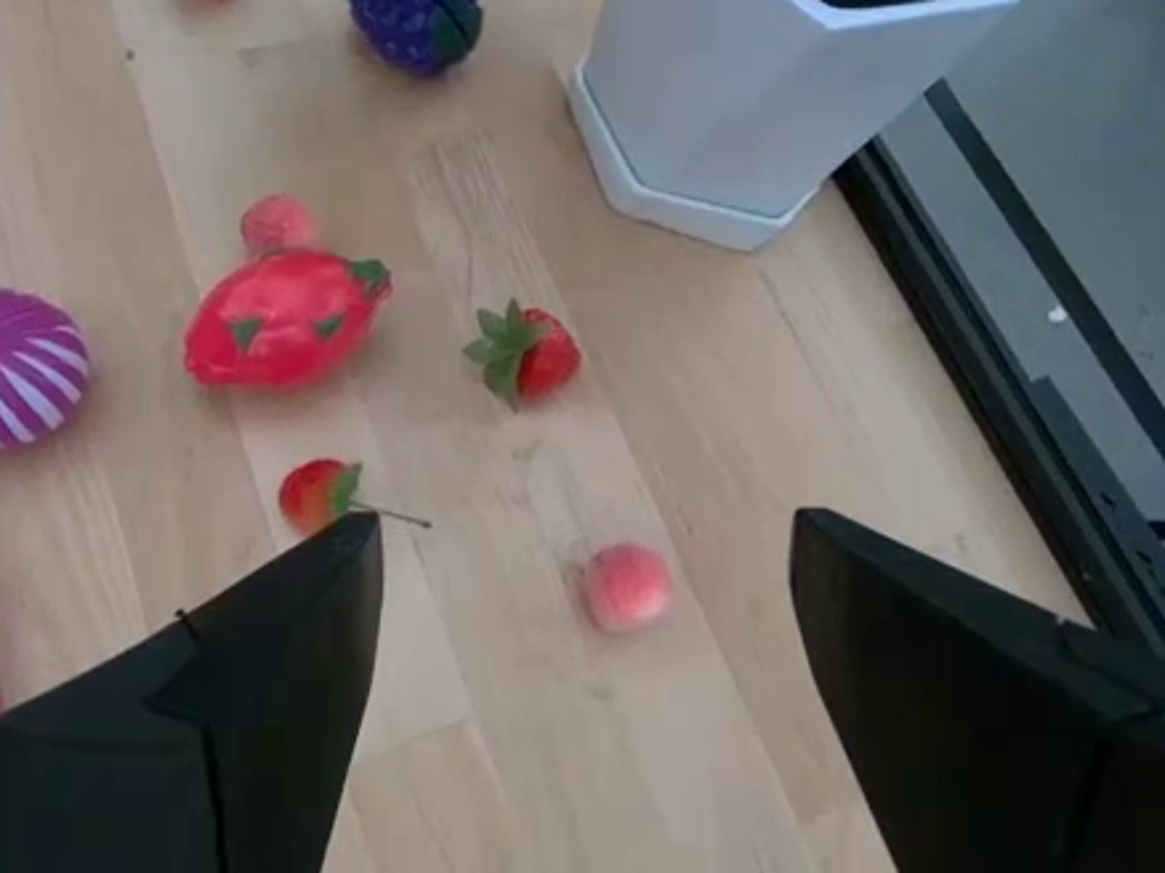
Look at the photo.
Prompt: Which object would measure longer with a ruler, the large red fruit @ 280,326 or the pink ball @ 631,584?
Response: large red fruit

Prompt: Using the pink ball @ 631,584 as the origin, is the large red fruit @ 280,326 up or down along the image's vertical axis?
Response: up

Prompt: Vertical direction only, in the image: which way is the pink ball @ 631,584 from the strawberry @ 525,349, up or down?
Response: down

Prompt: right or left: where does the pink ball @ 631,584 have to go to get to the large red fruit @ 280,326?
Response: left

Prompt: is the strawberry @ 525,349 less than 0.74 inches across
Response: no

Prompt: In comparison with the strawberry @ 525,349, is the large red fruit @ 280,326 positioned left or right in the photo?
Response: left

